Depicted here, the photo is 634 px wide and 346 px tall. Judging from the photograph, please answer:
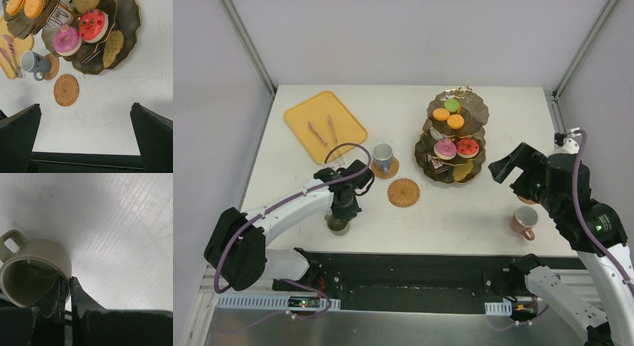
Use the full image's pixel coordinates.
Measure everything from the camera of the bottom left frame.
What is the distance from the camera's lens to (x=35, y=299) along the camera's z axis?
15.0 centimetres

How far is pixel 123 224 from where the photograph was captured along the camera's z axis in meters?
0.162

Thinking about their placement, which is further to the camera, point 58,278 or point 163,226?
point 163,226

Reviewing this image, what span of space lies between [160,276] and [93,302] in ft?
0.464

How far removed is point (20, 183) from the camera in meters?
0.137

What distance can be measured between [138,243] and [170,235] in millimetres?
32

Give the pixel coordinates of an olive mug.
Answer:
(41, 250)

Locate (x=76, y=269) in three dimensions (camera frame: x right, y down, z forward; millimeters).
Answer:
(-13, 12, 189)

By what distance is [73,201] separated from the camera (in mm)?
148

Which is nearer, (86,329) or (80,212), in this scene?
(86,329)

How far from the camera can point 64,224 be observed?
15.9cm

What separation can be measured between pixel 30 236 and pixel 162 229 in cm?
13.8

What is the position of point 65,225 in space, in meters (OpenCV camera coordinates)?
(-0.022, -0.035, 0.160)

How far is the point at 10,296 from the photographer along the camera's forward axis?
134mm

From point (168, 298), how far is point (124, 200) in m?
0.148

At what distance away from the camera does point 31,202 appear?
146mm

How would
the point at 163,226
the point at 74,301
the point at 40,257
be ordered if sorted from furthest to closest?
the point at 163,226, the point at 40,257, the point at 74,301

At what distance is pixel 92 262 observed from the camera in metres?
0.184
